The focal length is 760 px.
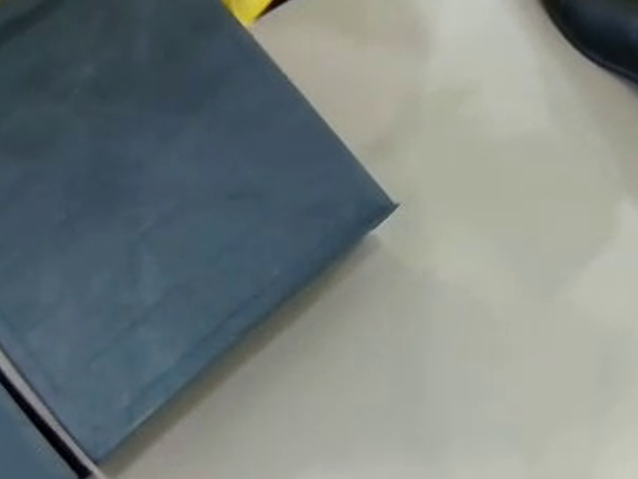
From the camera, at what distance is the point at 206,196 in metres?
0.409

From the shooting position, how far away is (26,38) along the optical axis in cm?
41.2

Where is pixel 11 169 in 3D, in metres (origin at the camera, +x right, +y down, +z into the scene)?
(-0.166, -0.041, 0.390)

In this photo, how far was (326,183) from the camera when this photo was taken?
0.424m

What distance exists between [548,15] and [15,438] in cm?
50.0

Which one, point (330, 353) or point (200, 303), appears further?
point (330, 353)

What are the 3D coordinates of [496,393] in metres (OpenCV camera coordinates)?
(0.106, 0.092, 0.443)

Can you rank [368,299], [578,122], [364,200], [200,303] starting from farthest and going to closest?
1. [578,122]
2. [368,299]
3. [364,200]
4. [200,303]

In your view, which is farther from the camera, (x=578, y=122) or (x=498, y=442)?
(x=578, y=122)

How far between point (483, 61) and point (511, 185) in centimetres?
11.2

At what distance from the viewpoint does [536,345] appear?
0.458m

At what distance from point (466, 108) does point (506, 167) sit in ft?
0.182

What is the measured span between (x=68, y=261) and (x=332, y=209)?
0.476 ft

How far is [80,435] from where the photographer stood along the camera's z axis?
1.179ft

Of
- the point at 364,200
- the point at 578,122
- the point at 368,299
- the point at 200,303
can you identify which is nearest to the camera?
the point at 200,303

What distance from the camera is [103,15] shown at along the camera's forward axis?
425 mm

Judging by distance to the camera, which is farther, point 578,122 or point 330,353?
point 578,122

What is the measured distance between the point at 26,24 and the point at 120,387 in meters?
0.216

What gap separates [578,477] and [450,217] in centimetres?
18.8

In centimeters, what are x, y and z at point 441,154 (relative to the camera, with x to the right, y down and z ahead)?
(8.3, -5.9, 52.1)

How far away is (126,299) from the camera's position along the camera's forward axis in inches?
15.12

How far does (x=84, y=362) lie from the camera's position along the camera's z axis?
14.58 inches

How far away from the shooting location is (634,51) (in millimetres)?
538
